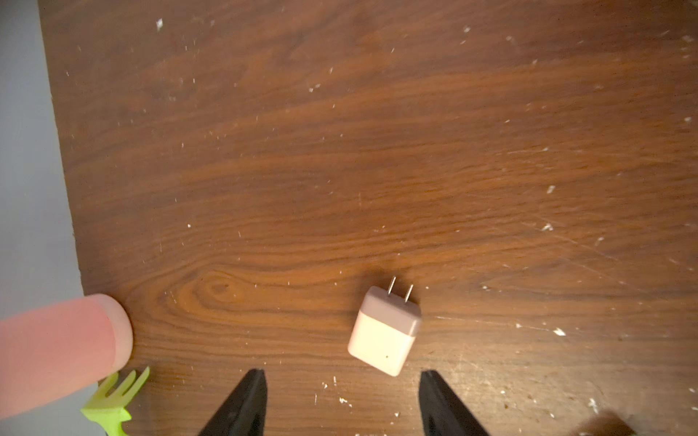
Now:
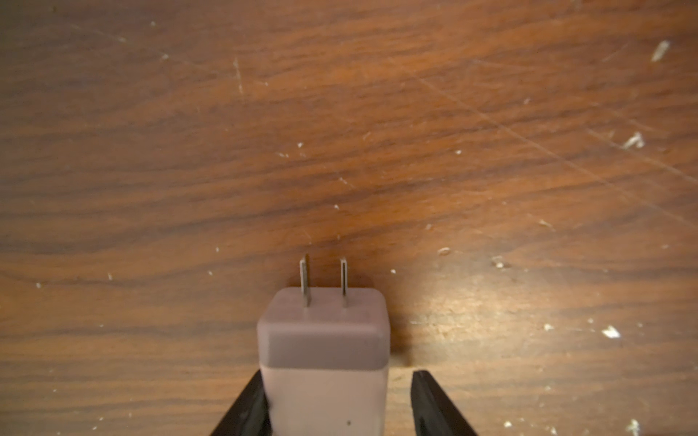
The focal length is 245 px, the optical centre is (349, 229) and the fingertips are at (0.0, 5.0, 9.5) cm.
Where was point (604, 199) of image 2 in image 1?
[537, 255]
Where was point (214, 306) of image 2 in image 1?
[334, 301]
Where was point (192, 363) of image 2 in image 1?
[318, 332]
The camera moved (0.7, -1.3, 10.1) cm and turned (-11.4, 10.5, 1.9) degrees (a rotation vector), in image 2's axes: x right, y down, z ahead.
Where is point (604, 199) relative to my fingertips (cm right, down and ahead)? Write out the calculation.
Same point in image 1: (537, 255)
Lens distortion: small
With the camera's turn undone = (537, 255) rotated by (11.4, -10.5, -1.9) degrees = (474, 201)
Shift in x = 474 - 604 = -130 px
Pixels from centre = 474 - 349 = 125 px
Depth = (focal length * move right - pixels from centre * move ahead) / shift = (245 * 0.7 - 125 * 10.1) / (-130) = (171.5 - 1262.5) / (-130) = -1091 / (-130) = 8.4 cm
Right of the camera = (x - centre x) * depth / focal length = (604 - 349) * 8.4 / 245 = 8.7 cm
Down from the camera = (y - centre y) * depth / focal length = (199 - 229) * 8.4 / 245 = -1.0 cm
From the fingertips = (right, down, depth) - fingertips = (8.7, -1.0, 8.4) - (0.0, 5.0, 9.5) = (8.7, -6.0, -1.1) cm
Between the fingers? no
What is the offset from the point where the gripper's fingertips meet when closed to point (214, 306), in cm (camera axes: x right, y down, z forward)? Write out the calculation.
Same point in image 1: (334, 301)
Lens distortion: small
With the camera's turn undone = (334, 301) rotated by (11.4, -10.5, -1.9) degrees = (291, 253)
Shift in x = 291 - 214 = 77 px
Pixels from centre = 291 - 349 = -58 px
Depth = (focal length * move right - pixels from centre * move ahead) / shift = (245 * 0.7 - (-58) * 10.1) / 77 = (171.5 - (-585.8)) / 77 = 757.3 / 77 = 9.8 cm
Right of the camera ~ -5.5 cm
Down from the camera ~ 2.9 cm
From the fingertips = (right, down, depth) - fingertips = (-5.5, 2.9, 9.8) - (0.0, 5.0, 9.5) = (-5.5, -2.1, 0.3) cm
Between the fingers? no
